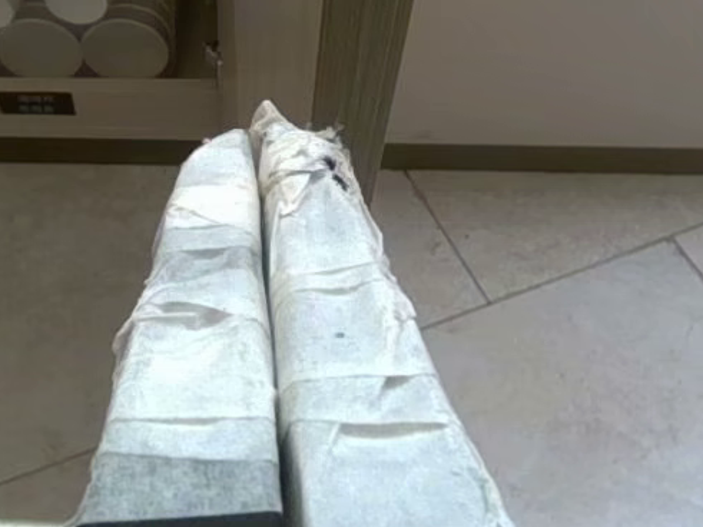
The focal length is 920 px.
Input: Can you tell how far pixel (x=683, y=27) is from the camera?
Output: 77.2 cm
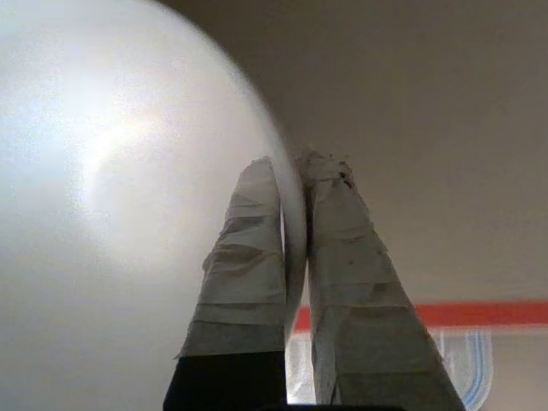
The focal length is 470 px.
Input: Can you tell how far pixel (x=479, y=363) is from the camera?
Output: 34.4 cm
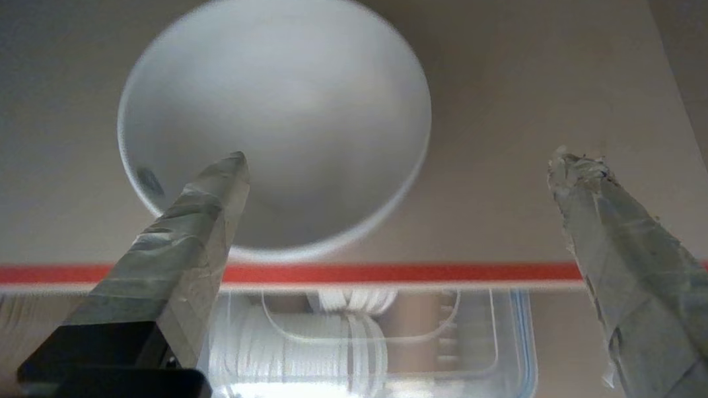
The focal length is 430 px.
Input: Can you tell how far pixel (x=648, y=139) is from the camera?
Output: 22.2 cm
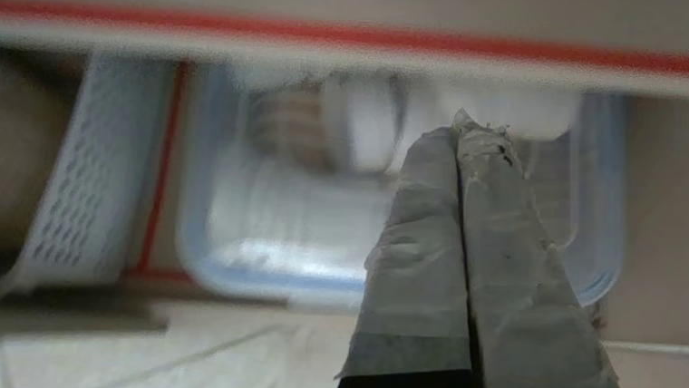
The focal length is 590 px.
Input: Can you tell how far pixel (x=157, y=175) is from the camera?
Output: 64.0 cm
